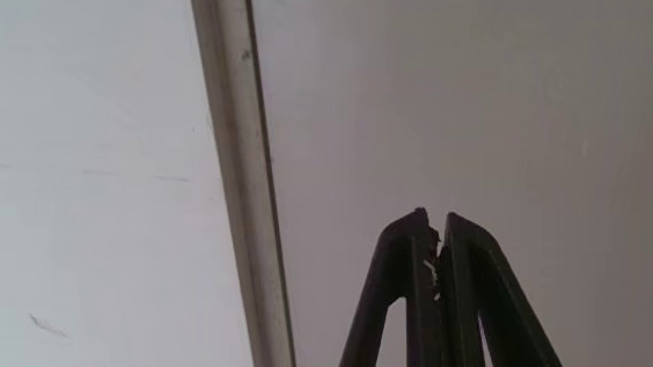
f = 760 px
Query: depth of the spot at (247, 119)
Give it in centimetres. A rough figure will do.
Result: 64 cm
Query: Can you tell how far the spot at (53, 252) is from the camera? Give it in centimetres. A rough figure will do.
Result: 73 cm
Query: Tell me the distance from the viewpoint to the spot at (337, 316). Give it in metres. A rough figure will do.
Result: 0.74 m
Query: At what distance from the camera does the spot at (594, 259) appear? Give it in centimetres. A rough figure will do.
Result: 64 cm
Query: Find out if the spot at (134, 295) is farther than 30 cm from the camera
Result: Yep
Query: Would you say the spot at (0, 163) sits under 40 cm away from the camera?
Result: Nope
